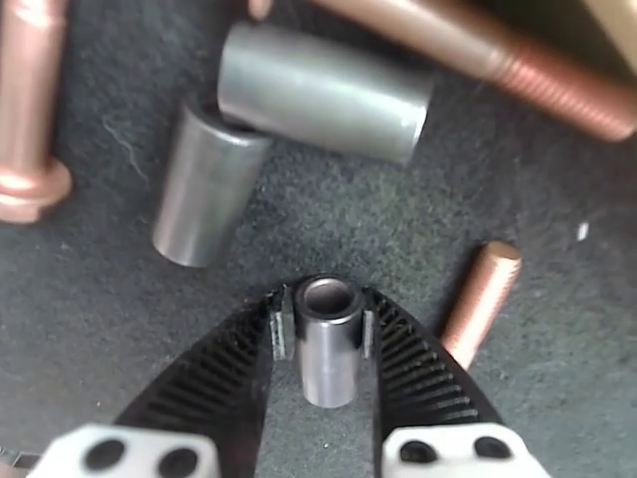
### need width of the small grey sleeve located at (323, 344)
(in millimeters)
17 mm

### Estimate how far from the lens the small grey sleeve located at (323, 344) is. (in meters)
0.118 m

